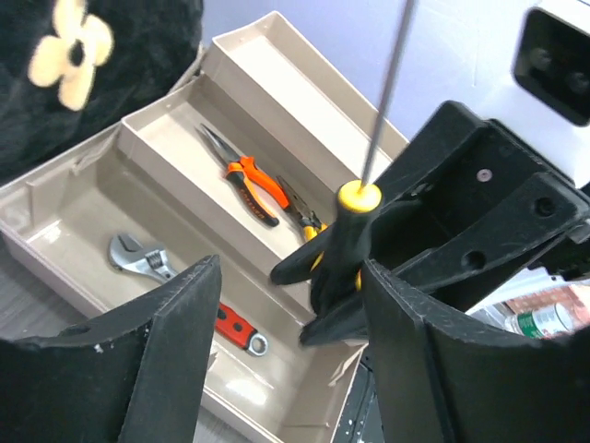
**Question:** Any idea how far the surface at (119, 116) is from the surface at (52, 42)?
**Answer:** 5.4 inches.

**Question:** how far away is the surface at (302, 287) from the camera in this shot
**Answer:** 16.5 inches.

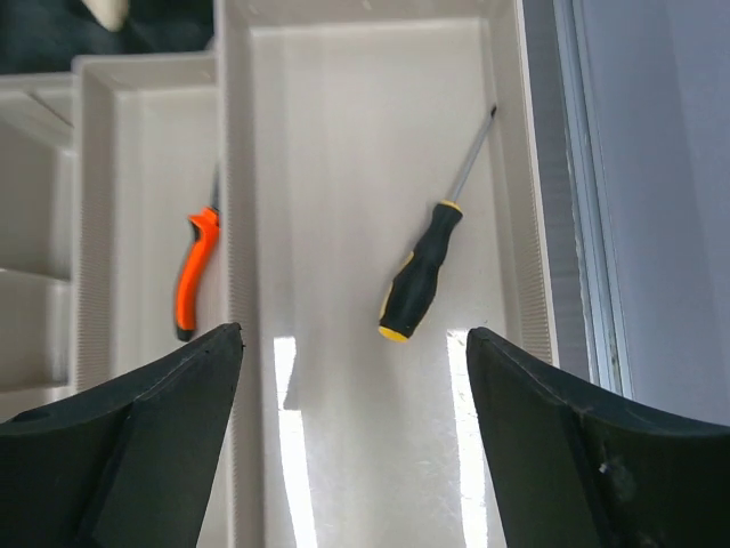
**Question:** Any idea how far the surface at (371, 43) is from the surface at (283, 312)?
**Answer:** 7.0 inches.

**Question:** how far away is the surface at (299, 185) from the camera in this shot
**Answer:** 10.7 inches.

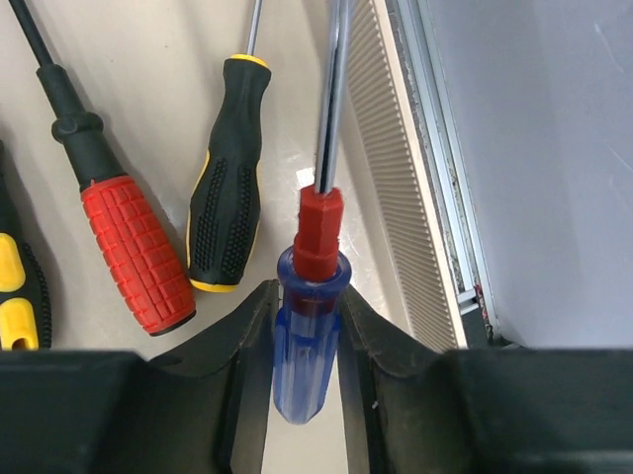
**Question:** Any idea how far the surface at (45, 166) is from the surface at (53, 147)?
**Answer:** 0.3 inches.

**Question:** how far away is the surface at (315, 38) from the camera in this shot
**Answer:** 5.9 inches.

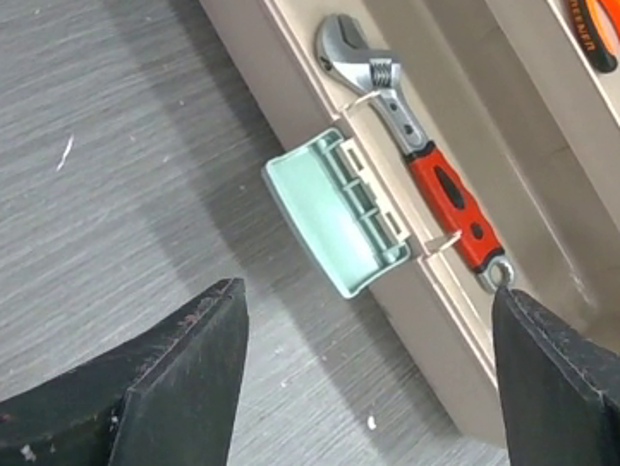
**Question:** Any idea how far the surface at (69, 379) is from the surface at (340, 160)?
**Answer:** 12.2 inches.

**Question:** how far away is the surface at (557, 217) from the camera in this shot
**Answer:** 22.1 inches.

